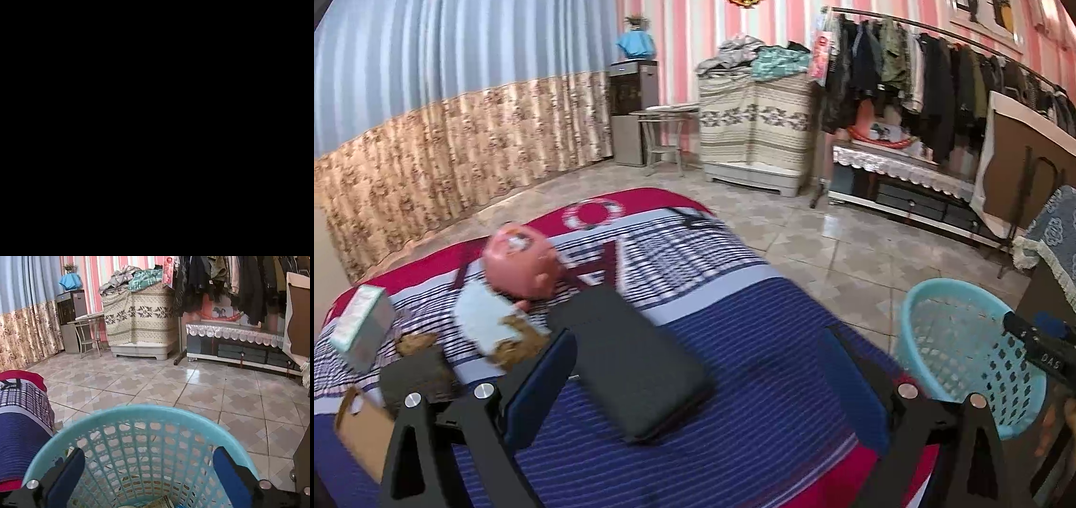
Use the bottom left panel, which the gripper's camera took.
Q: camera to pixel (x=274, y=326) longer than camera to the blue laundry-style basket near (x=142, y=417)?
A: yes
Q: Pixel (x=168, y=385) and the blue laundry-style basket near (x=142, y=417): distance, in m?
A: About 1.15 meters.
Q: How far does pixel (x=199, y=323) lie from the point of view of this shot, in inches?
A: Looks like 68 inches.
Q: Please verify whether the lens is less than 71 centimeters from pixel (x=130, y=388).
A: no
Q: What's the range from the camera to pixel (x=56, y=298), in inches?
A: Roughly 92 inches.
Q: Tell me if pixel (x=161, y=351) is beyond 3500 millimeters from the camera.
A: no
